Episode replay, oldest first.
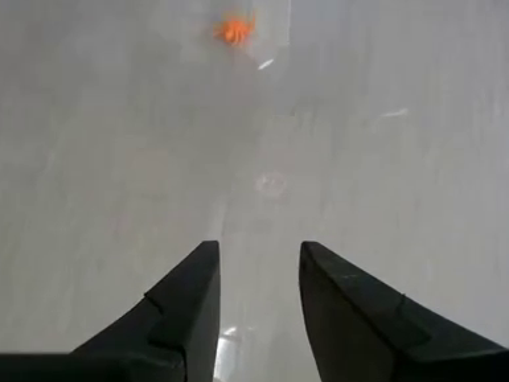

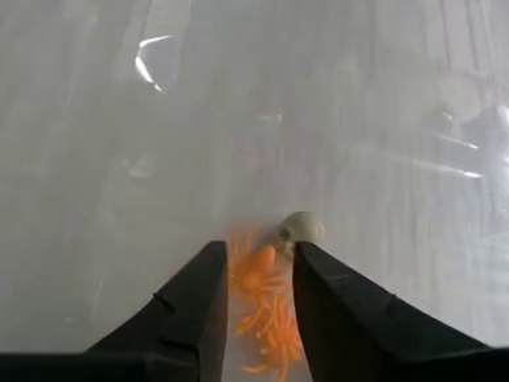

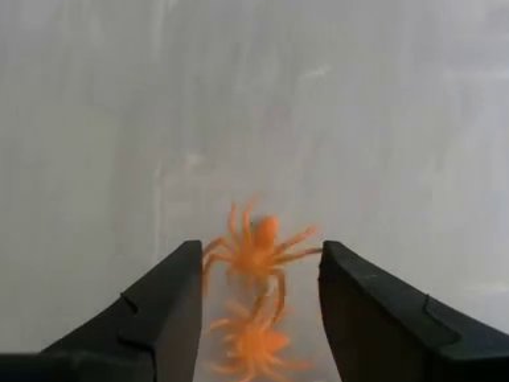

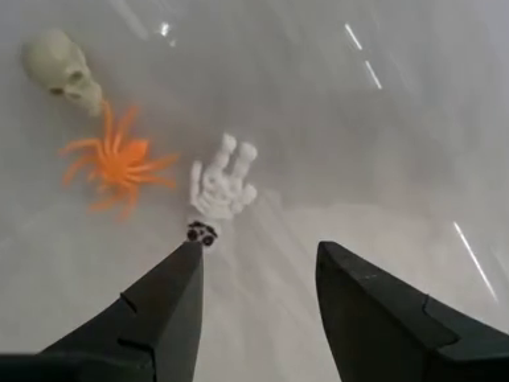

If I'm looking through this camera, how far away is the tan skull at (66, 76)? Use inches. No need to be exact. About 5 inches.
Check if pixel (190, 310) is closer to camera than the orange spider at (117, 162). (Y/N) Y.
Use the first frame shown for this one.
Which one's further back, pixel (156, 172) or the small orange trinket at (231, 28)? The small orange trinket at (231, 28).
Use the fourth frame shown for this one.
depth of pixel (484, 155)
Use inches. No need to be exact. About 5 inches.
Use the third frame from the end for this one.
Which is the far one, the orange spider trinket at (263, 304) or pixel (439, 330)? The orange spider trinket at (263, 304).
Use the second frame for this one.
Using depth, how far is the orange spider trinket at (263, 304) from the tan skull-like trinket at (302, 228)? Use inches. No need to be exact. About 1 inch.
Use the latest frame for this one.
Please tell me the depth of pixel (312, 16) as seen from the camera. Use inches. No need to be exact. About 5 inches.
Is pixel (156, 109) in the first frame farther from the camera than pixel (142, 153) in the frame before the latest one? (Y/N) Y.
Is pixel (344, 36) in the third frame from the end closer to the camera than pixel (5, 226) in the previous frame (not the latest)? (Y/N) N.
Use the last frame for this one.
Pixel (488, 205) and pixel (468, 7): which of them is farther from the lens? Pixel (488, 205).
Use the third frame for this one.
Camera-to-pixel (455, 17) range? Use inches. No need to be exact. About 8 inches.
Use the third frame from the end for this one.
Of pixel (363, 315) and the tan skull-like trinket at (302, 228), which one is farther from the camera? The tan skull-like trinket at (302, 228).
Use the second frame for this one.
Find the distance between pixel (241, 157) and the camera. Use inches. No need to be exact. About 6 inches.
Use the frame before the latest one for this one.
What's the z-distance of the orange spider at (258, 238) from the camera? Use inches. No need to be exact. About 6 inches.
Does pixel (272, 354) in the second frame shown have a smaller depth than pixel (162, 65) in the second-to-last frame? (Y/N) Y.
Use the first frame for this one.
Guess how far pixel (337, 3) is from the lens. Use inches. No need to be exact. About 12 inches.
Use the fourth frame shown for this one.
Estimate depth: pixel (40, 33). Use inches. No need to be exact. About 5 inches.
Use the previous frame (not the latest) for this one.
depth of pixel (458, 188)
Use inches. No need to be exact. About 7 inches.
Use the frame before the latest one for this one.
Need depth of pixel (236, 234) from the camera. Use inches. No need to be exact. About 6 inches.
